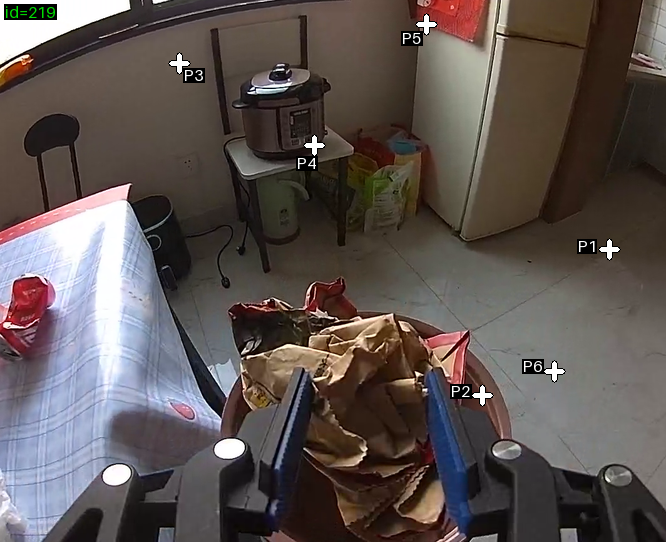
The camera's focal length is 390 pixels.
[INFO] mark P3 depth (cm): 115.9
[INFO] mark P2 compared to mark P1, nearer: mark P2
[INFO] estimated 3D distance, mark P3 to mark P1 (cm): 200.2
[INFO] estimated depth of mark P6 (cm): 107.6
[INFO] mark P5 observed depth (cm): 121.1
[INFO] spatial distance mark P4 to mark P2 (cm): 104.4
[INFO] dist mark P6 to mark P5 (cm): 132.3
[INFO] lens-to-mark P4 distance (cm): 121.1
